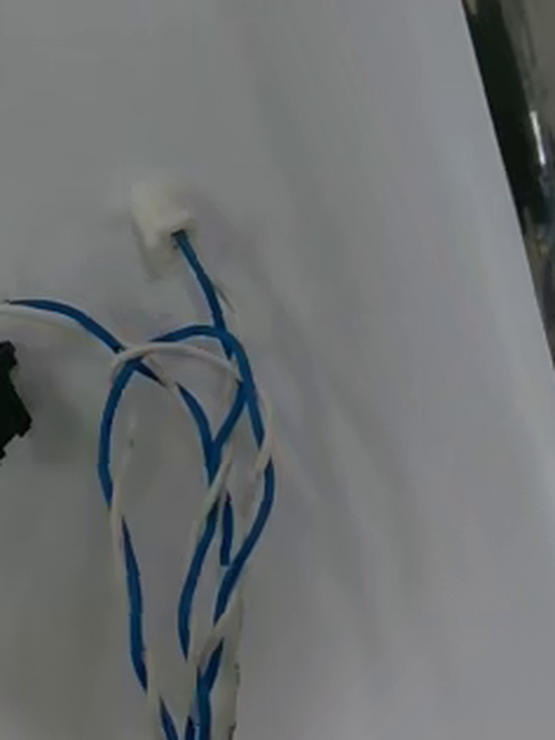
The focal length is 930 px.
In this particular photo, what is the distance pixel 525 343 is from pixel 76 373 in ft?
0.172

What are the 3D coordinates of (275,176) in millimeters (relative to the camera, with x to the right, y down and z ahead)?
(0, -21, 106)

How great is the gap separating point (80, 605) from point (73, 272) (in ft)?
0.135

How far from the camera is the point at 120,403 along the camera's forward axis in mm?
109

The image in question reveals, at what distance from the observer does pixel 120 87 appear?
10.3cm

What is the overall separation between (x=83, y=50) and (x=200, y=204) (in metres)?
0.021

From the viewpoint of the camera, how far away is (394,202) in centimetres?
10.7

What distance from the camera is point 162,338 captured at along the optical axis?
108mm

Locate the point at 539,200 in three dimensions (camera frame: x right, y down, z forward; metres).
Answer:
(0.029, -0.018, 0.107)

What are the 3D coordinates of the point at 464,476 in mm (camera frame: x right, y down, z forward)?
(22, 13, 113)

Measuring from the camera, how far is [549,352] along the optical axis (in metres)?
0.110

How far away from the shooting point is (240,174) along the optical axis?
0.105 m

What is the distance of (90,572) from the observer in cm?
11.2

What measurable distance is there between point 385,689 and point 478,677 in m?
0.012

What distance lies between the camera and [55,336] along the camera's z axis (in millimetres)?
107

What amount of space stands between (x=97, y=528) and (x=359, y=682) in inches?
1.54

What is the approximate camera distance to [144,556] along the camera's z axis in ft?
0.367
